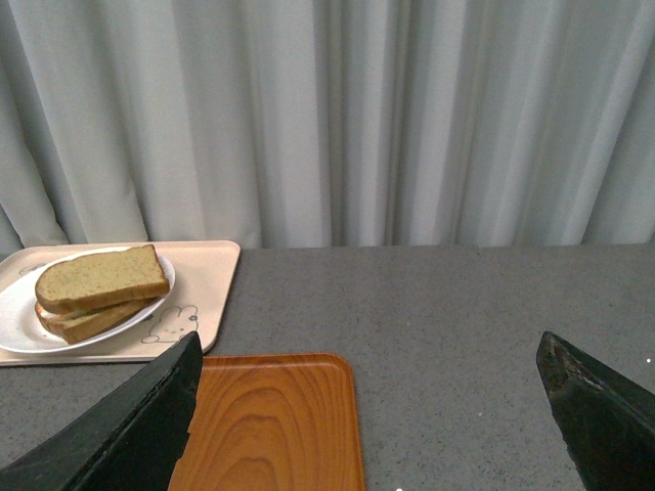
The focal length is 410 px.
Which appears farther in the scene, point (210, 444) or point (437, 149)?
point (437, 149)

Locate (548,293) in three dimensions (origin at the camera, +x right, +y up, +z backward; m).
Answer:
(0.321, -0.062, -0.591)

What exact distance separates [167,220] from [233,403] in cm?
37.1

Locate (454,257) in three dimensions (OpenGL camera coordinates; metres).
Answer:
(0.214, -0.012, -0.687)

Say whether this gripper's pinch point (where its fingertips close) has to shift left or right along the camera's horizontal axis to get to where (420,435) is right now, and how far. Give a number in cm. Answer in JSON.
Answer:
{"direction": "right", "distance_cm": 8.1}

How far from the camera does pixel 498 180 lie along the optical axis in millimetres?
672

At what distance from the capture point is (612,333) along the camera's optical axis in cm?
51.5

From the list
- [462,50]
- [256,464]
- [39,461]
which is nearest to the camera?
[39,461]

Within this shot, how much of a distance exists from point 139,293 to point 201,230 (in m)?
0.21

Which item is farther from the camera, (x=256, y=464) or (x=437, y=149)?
(x=437, y=149)

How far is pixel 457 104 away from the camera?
1.998 ft

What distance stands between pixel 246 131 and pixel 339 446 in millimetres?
454

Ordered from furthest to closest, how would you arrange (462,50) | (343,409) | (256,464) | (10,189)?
(10,189) > (462,50) > (343,409) > (256,464)

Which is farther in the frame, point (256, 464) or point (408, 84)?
point (408, 84)

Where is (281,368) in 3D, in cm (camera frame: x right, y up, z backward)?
(-5.3, -13.6, -46.7)

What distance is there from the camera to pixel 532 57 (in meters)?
0.57

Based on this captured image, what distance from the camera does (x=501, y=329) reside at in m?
0.52

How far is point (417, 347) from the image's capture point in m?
0.50

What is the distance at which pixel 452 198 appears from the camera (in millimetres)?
697

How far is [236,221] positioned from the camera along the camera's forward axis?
68.7 centimetres

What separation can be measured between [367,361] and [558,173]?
0.48m

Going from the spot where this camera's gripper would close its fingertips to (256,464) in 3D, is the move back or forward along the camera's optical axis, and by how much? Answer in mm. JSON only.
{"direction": "forward", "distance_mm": 265}

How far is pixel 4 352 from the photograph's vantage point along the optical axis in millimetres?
489

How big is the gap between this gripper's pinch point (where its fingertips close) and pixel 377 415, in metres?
0.35

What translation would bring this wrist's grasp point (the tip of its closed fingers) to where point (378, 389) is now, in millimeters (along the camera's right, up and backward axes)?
(46, -129, -342)

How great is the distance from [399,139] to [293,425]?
46.0cm

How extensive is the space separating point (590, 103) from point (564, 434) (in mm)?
692
